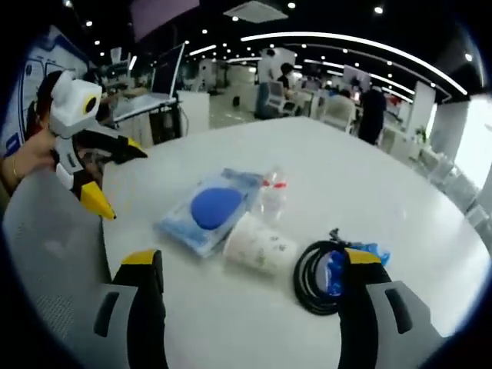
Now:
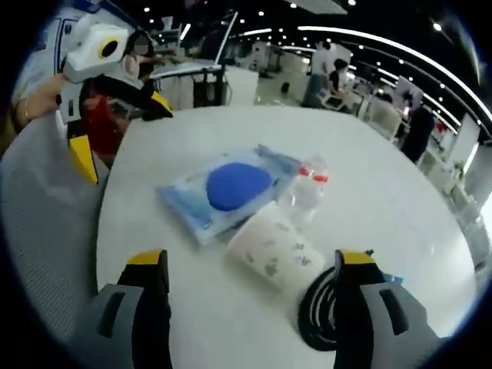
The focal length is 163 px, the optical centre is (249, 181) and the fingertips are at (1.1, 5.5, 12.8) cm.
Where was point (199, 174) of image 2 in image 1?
[183, 204]
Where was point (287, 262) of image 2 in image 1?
[270, 251]
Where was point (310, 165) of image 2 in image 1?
[270, 176]
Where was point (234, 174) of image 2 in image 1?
[211, 198]
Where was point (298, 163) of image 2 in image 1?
[261, 177]
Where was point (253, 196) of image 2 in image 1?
[230, 212]
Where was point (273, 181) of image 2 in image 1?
[243, 196]
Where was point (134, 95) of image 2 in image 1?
[112, 144]
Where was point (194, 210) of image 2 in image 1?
[189, 233]
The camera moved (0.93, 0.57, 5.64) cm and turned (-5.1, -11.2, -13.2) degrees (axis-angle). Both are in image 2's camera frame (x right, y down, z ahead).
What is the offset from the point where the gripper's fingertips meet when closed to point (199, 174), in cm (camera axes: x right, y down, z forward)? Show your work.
In image 1: (183, 204)
Lens distortion: too large to triangulate
Estimated depth ≈ 23.6 cm
Right of the camera ≈ -7.5 cm
Down from the camera ≈ -1.1 cm
From the fingertips = (right, down, depth) - fingertips = (-7.5, -1.1, 23.6) - (1.1, 5.5, 12.8) = (-8.6, -6.6, 10.8) cm
Would the fingertips close on that exact spot? no
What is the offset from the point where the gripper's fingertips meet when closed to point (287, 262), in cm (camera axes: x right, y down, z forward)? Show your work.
In image 1: (270, 251)
Lens distortion: too large to triangulate
Estimated depth ≈ 12.1 cm
Right of the camera ≈ 3.1 cm
Down from the camera ≈ 6.7 cm
From the fingertips = (right, down, depth) - fingertips = (3.1, 6.7, 12.1) - (1.1, 5.5, 12.8) = (2.0, 1.2, -0.7) cm
Would the fingertips close on that exact spot? maybe
